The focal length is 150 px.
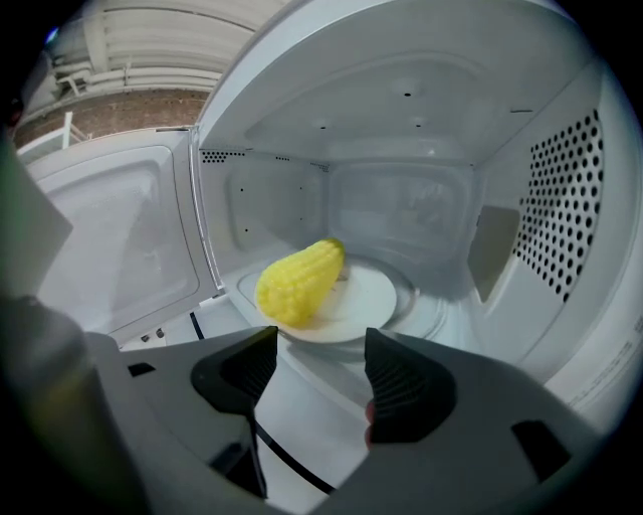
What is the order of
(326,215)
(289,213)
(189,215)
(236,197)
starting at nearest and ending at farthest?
1. (189,215)
2. (236,197)
3. (289,213)
4. (326,215)

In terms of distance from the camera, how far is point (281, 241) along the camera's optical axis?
28.9 centimetres

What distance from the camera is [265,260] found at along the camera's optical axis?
0.264 m

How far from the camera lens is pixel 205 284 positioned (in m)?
0.190

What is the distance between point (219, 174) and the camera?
16.8 centimetres

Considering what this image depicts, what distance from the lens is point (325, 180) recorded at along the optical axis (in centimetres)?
34.4

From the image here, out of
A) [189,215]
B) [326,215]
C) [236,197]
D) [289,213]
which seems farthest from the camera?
[326,215]

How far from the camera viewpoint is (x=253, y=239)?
240mm

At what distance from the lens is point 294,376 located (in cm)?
12.2

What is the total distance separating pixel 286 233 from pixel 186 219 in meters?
0.176

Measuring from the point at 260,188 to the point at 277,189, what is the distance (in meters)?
0.035

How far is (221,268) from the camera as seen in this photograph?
204mm

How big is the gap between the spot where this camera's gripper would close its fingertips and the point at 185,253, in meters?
0.188

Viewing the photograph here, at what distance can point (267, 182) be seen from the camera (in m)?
0.233

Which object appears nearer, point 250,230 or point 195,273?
point 195,273

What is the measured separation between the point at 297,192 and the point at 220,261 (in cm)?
19.3

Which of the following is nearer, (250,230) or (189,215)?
(189,215)

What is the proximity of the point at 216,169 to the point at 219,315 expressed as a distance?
0.200m

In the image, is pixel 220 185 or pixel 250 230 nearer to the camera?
pixel 220 185

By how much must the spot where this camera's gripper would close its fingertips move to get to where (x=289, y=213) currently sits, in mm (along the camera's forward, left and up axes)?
(184, 55, 136)

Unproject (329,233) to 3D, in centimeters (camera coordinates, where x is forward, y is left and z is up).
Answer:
(39.3, -2.1, 5.7)

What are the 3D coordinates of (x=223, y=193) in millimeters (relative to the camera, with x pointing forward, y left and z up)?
(181, 135, 86)

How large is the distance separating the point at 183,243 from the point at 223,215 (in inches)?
2.62

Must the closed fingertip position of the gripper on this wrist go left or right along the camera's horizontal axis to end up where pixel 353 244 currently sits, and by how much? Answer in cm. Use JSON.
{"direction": "right", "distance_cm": 8.0}

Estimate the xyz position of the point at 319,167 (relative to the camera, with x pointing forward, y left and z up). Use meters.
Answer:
(0.321, 0.002, 0.203)

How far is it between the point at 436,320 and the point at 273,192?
30.1cm
